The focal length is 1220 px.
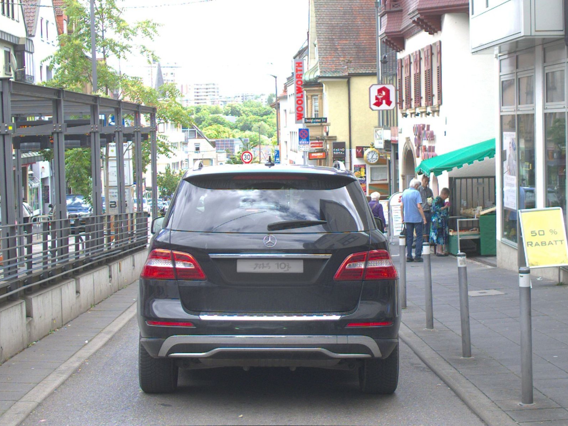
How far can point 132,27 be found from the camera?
30.9 meters

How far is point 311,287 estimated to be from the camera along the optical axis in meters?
8.25

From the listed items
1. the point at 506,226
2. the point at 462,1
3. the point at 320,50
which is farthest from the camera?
the point at 320,50

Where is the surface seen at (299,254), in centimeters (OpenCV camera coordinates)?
(11, 27, 818)

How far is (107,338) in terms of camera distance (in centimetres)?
1264

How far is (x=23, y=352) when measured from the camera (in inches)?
431

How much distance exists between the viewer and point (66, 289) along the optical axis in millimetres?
13385

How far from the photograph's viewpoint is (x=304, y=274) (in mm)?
8244

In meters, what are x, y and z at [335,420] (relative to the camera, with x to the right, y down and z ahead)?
(0.35, 1.39, 8.20)

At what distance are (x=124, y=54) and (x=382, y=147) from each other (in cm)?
2468

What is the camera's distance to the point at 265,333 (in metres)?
7.99

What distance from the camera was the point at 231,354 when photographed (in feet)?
26.4

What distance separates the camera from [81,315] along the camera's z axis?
14.1 metres

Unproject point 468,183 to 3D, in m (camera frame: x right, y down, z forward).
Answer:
(4.32, -0.70, 28.55)

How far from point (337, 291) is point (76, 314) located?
6.46 metres

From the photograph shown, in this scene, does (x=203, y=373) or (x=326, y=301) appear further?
(x=203, y=373)

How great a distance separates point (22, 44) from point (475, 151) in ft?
126

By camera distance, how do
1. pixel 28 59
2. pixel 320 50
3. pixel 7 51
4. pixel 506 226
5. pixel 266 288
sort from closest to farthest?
1. pixel 266 288
2. pixel 506 226
3. pixel 7 51
4. pixel 28 59
5. pixel 320 50

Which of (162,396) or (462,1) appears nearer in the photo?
(162,396)

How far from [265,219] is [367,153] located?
185 ft

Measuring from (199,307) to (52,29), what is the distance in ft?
206

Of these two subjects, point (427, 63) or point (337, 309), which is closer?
point (337, 309)

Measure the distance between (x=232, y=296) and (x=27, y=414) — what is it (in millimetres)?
1632
